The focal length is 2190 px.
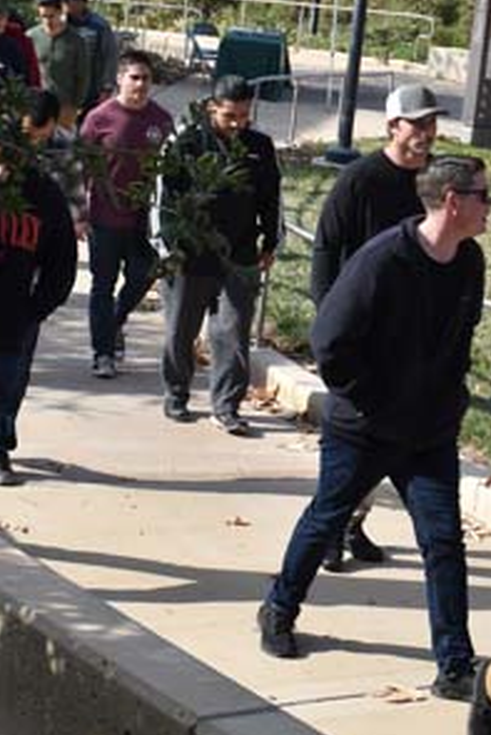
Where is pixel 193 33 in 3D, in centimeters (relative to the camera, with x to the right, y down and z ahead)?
(-72, -457, 2991)

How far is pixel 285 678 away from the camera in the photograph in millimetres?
7497

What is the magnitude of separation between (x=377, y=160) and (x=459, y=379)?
1.52m

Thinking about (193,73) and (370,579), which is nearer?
(370,579)

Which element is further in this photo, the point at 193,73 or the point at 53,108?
the point at 193,73

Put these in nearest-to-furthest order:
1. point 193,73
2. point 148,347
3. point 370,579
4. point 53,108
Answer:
1. point 53,108
2. point 370,579
3. point 148,347
4. point 193,73

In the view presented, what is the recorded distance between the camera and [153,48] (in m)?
32.2

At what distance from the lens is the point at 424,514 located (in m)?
7.19

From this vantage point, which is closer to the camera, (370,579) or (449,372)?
(449,372)

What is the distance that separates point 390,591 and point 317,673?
1.13 meters

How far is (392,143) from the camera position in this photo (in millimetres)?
8494

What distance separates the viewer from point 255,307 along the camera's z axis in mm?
11596

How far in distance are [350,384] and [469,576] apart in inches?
81.9

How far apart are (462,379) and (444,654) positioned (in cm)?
90

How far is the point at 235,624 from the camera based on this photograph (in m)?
8.07

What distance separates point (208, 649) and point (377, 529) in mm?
1983

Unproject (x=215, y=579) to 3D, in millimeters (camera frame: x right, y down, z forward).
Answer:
(-114, 823, 8664)

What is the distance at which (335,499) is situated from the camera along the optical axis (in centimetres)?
728

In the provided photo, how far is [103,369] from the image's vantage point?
1219 cm

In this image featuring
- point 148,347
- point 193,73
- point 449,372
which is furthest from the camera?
point 193,73

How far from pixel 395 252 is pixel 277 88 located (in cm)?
1961

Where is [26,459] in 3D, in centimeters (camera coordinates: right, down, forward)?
(-102, 42, 1033)

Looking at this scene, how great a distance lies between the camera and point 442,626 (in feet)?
23.8
